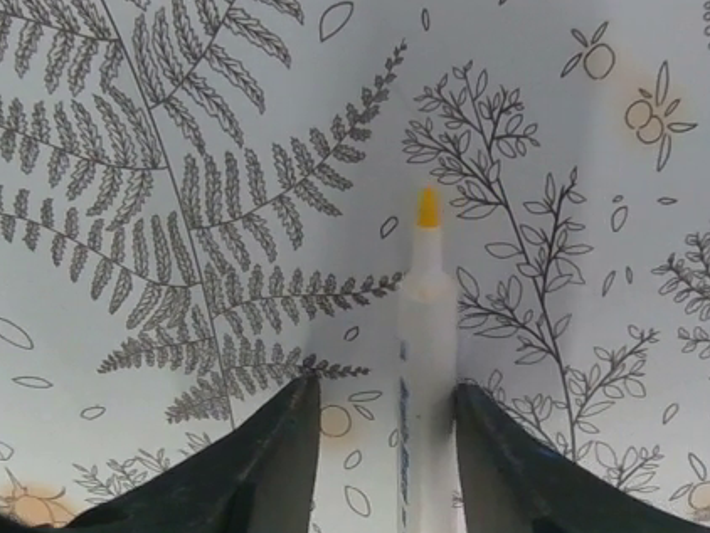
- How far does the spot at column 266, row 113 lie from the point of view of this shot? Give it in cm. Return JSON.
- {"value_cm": 13.0}
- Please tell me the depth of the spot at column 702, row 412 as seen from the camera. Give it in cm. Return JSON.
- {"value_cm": 14.5}
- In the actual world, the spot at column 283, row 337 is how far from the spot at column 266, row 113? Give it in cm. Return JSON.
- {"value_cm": 4.8}
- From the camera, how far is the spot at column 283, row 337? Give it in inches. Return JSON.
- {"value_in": 5.8}
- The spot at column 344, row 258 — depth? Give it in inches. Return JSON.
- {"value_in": 5.5}
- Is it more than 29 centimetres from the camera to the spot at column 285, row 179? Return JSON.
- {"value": false}
